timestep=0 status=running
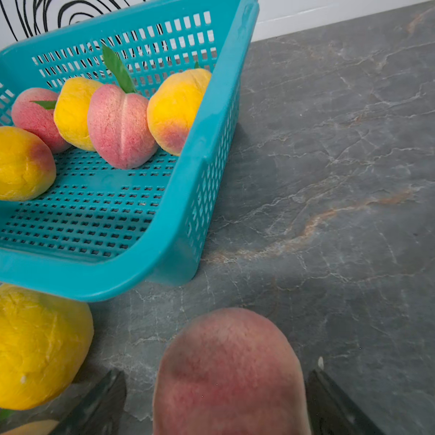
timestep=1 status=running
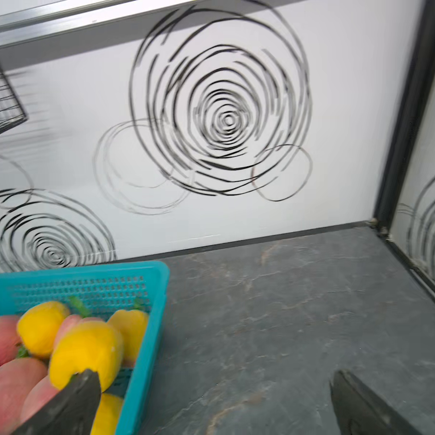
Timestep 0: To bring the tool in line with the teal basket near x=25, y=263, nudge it left.
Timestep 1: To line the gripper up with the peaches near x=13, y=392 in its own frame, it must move 23.0 cm down.
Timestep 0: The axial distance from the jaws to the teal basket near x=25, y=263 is 2.1 cm.
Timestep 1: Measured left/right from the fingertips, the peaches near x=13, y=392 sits 25.8 cm left.
